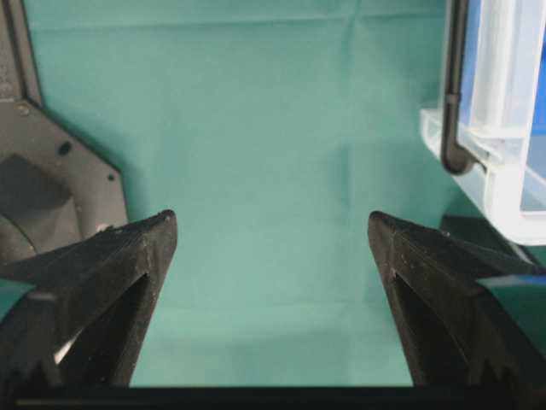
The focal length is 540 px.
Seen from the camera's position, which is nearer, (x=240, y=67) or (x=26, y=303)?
(x=26, y=303)

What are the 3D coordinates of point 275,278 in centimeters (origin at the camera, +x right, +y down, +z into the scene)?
(1.0, 6.8, 47.7)

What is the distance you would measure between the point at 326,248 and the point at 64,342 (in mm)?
377

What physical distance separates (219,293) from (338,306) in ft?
0.35

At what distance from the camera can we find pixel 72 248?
4.92 inches

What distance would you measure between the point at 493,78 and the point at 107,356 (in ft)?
0.71

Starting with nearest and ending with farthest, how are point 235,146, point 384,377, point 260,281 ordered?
point 235,146 < point 260,281 < point 384,377

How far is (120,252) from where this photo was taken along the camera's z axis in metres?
0.12

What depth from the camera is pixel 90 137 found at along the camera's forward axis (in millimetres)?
424

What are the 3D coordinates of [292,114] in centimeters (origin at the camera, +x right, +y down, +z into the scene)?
(2.1, -6.7, 42.0)

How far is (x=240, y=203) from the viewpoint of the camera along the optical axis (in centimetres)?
44.8

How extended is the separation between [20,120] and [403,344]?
36.5cm

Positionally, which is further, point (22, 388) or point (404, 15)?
point (404, 15)

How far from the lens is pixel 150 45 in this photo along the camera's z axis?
0.40m

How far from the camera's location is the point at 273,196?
44.7cm

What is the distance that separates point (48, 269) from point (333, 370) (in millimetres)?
445

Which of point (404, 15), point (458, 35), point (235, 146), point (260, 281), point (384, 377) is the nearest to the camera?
point (458, 35)

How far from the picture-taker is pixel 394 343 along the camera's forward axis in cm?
50.4

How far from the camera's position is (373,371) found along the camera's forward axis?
51.6cm

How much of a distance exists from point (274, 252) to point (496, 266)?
1.184 feet

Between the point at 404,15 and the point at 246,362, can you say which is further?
the point at 246,362

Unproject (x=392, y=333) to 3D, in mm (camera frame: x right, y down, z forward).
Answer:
(117, 122, 500)

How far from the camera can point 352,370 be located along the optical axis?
51.6 centimetres
